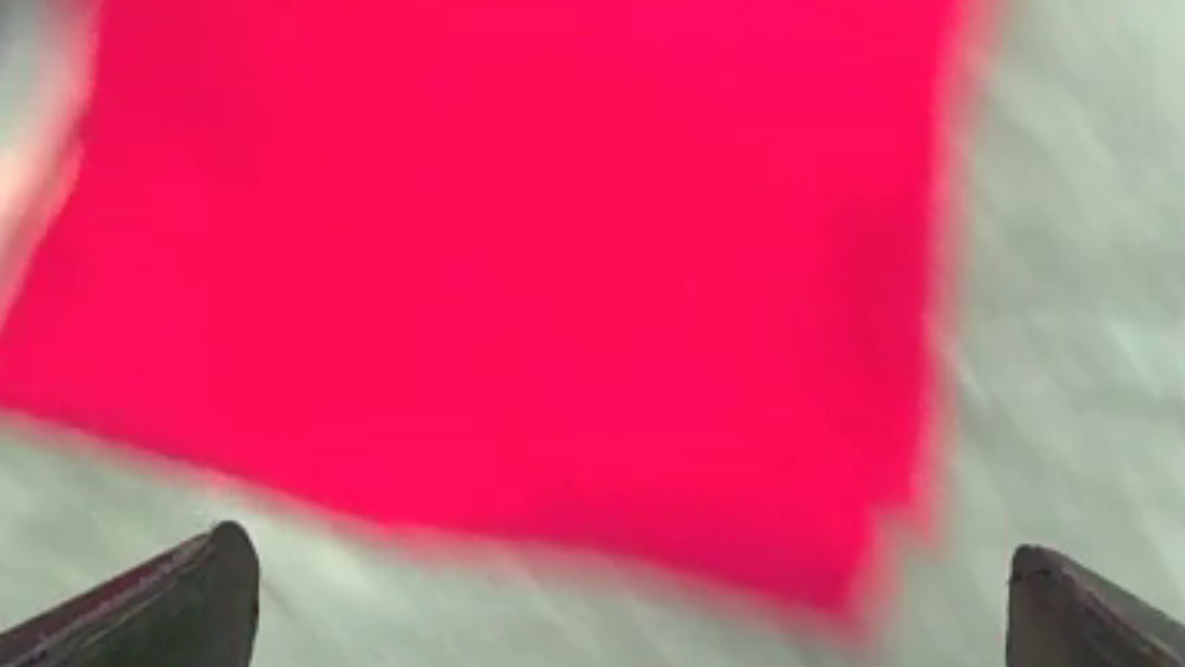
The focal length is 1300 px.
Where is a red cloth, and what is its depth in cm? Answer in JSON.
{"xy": [519, 117], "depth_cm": 36.1}
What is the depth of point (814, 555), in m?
0.358
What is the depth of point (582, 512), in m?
0.354
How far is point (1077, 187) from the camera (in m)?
0.374
